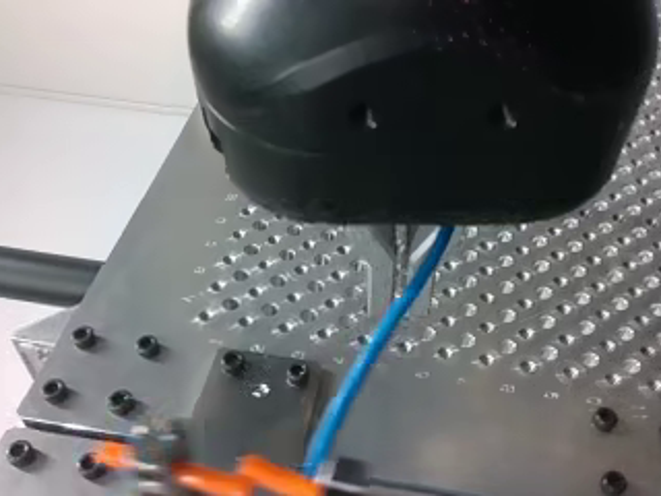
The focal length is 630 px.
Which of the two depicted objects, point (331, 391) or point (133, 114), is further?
point (133, 114)

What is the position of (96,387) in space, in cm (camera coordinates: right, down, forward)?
(-10.5, 6.3, 28.5)

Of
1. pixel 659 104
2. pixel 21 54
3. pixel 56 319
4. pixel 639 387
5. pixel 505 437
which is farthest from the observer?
pixel 21 54

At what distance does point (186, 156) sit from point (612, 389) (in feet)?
0.927

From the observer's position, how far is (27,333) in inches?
12.86

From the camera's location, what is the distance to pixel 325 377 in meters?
0.293

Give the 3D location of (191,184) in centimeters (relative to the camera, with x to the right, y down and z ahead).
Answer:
(-8.5, -3.8, 38.7)

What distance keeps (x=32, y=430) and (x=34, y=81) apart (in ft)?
5.133

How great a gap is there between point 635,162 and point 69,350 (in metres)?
0.368

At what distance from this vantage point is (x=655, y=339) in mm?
316

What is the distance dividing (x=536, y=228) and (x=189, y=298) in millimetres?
205

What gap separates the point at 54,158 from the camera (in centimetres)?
148.9

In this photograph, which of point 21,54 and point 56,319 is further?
point 21,54

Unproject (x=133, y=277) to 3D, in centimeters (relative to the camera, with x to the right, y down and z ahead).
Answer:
(-10.3, 1.6, 33.2)

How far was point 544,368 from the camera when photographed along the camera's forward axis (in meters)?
0.301

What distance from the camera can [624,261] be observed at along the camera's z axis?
355 millimetres

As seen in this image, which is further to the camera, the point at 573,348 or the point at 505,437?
the point at 573,348

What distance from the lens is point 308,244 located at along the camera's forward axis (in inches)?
14.07

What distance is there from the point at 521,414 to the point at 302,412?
10.0 cm

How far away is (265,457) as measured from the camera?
260 millimetres

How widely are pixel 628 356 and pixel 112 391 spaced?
9.75 inches

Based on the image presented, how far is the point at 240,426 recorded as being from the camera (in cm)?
26.9

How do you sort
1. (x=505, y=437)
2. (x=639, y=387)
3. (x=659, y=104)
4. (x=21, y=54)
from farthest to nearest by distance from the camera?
(x=21, y=54) > (x=659, y=104) > (x=639, y=387) > (x=505, y=437)
